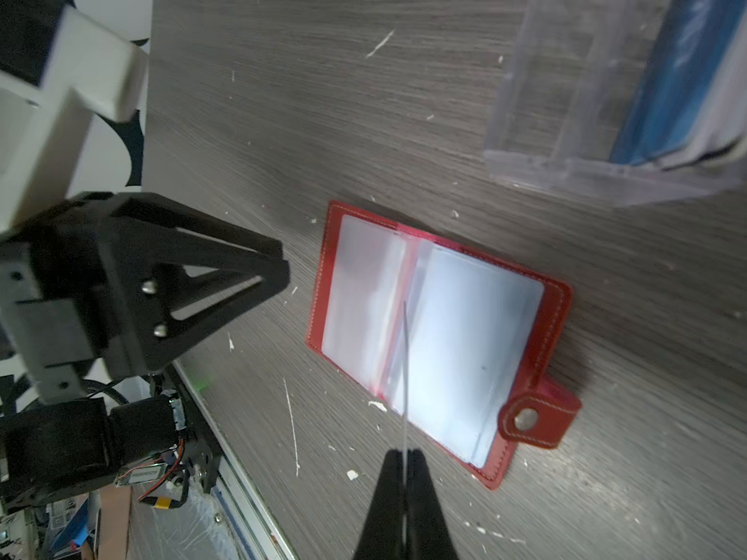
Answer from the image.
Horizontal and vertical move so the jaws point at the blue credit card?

64mm to the right and 103mm up.

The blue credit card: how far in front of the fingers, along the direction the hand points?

22mm.

